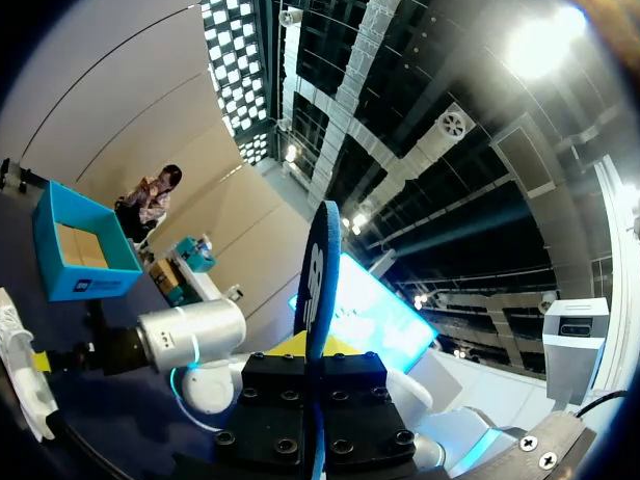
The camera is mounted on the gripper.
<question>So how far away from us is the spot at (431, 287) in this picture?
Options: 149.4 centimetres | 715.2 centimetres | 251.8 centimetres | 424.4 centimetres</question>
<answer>715.2 centimetres</answer>
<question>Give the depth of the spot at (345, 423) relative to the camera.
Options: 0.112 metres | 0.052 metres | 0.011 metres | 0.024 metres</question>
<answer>0.052 metres</answer>
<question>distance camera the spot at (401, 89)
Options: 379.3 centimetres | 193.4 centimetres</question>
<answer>379.3 centimetres</answer>
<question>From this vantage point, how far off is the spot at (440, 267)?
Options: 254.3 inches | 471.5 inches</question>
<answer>254.3 inches</answer>
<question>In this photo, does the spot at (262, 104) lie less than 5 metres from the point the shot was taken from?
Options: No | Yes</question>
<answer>No</answer>
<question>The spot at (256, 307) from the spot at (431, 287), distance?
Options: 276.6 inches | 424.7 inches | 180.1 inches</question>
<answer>276.6 inches</answer>
